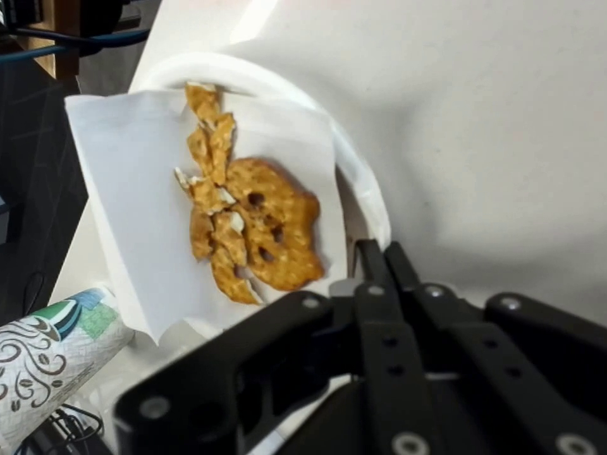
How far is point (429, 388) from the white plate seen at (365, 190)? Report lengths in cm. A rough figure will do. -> The white plate seen at (365, 190) lies at a distance from point (429, 388) of about 9 centimetres.
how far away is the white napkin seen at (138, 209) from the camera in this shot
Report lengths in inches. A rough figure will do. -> The distance from the camera to the white napkin seen at (138, 209) is 8 inches.
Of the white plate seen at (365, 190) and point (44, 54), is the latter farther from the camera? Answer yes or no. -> yes
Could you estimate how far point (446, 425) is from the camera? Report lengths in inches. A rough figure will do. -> Looking through the camera, point (446, 425) is about 3 inches away.
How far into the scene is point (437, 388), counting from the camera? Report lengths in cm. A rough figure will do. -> Point (437, 388) appears at a camera distance of 9 centimetres.
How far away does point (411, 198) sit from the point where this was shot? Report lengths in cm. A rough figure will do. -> From the lens, point (411, 198) is about 17 centimetres away.
